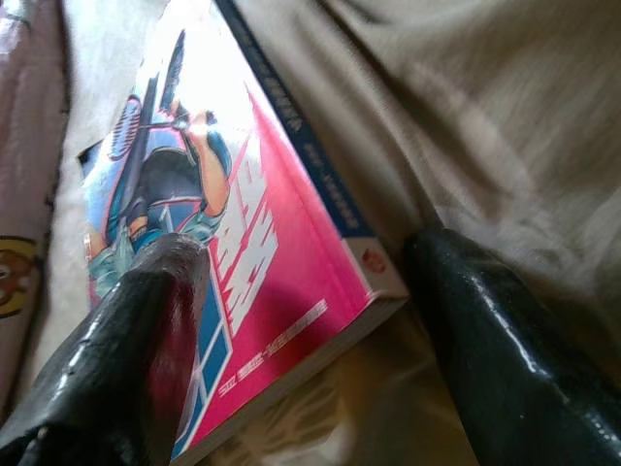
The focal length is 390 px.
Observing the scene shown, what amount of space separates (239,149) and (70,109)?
0.414m

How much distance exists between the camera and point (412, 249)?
9.2 cm

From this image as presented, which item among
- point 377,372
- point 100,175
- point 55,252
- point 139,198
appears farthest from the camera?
point 55,252

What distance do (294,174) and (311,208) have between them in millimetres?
14

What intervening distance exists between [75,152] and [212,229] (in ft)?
1.102

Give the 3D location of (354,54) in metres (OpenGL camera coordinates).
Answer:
(0.013, 0.048, -0.104)

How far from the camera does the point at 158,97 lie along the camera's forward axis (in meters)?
0.202

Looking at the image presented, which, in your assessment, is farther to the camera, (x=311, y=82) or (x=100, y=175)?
(x=100, y=175)

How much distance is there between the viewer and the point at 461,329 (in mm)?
73

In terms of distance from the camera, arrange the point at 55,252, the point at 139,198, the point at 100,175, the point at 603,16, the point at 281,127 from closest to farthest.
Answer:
the point at 603,16 → the point at 281,127 → the point at 139,198 → the point at 100,175 → the point at 55,252

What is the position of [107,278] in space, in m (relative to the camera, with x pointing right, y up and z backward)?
(-0.103, -0.024, -0.199)

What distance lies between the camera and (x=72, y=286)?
0.982 ft

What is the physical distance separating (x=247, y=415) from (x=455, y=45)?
115mm

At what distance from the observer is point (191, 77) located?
0.175m

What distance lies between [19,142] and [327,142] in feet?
1.429

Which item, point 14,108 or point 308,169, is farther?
point 14,108

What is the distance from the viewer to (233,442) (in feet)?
0.440

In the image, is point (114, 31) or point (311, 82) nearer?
point (311, 82)

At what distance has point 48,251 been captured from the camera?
0.377 metres

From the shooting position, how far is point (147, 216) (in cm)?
18.5

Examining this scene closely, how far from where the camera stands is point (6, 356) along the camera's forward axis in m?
0.337

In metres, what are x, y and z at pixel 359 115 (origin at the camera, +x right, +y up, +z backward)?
(0.014, 0.031, -0.102)

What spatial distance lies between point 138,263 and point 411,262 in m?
0.061
